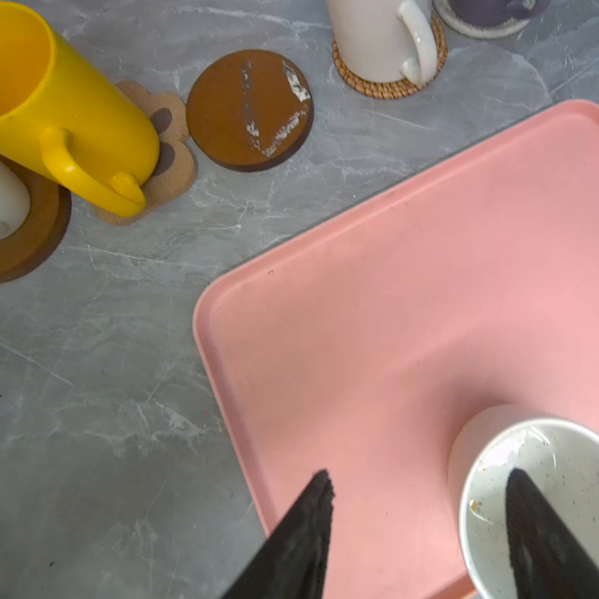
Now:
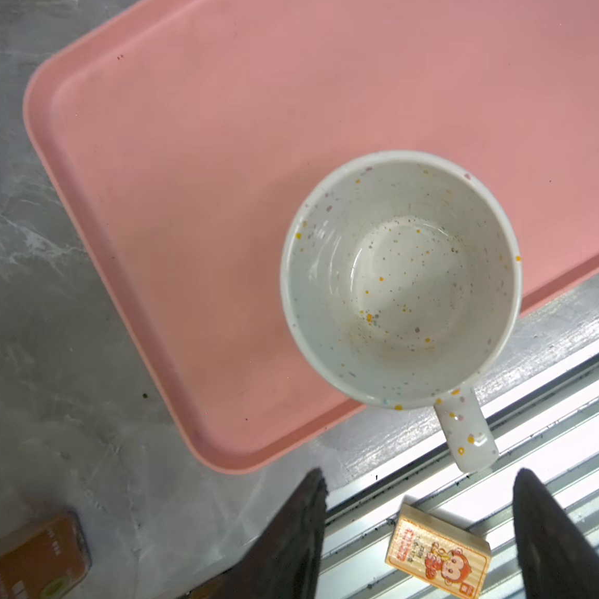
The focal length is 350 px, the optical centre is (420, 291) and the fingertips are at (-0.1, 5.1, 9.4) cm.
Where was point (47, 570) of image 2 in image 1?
out of view
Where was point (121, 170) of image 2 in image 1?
[261, 362]
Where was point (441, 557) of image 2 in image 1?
out of view
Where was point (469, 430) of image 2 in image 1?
out of view
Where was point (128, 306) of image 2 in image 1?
[257, 488]
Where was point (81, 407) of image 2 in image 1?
[196, 587]
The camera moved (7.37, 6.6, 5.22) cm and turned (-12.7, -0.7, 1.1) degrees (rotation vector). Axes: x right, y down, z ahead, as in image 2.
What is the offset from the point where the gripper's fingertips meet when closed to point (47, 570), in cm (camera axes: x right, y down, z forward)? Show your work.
Same point in image 1: out of view, so can't triangulate
Depth ≈ 20.7 cm
Right of the camera ≈ -22.0 cm
Down from the camera ≈ 15.5 cm
From the fingertips = (right, down, depth) - fingertips = (-22.0, 15.5, 20.7) - (-0.1, 5.1, 9.4) = (-21.9, 10.4, 11.3) cm
Between the fingers? no
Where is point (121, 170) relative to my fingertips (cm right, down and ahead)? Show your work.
Same point in image 1: (261, 362)
Lens distortion: small
Corrected for the turn = (261, 362) rotated by (12.7, 0.7, -1.1) degrees = (270, 286)
Shift in x = 270 - 121 = 149 px
Pixels from centre = 270 - 420 = -150 px
Depth = (focal length × move right - pixels from centre × move ahead) / shift = (350 × 7.37 - (-150) × 5.22) / 149 = (2579.5 - (-783)) / 149 = 3362.5 / 149 = 22.6 cm
Right of the camera ≈ -19.3 cm
Down from the camera ≈ -7.3 cm
From the fingertips = (right, down, depth) - fingertips = (-19.3, -7.3, 22.6) - (-0.1, 5.1, 9.4) = (-19.2, -12.4, 13.2) cm
Between the fingers? no
